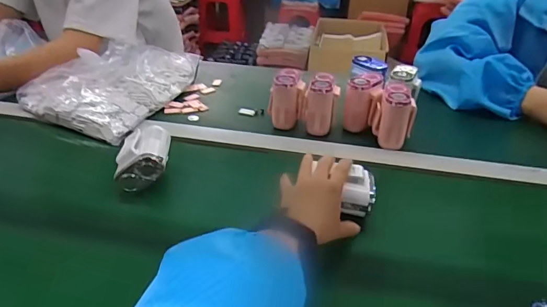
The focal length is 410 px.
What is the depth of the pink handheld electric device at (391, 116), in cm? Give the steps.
Opposite edges: (402, 84), (385, 149)
Physical size ≈ 10.1 cm
Apparent size = √((402 − 385)² + (149 − 84)²) = 67 px
Depth = focal length × physical size ÷ apparent size = 410 × 10.1 ÷ 67 = 61.8 cm
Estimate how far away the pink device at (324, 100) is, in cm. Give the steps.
Opposite edges: (328, 73), (311, 135)
Physical size ≈ 10.1 cm
Apparent size = √((328 − 311)² + (135 − 73)²) = 64 px
Depth = focal length × physical size ÷ apparent size = 410 × 10.1 ÷ 64 = 64.7 cm
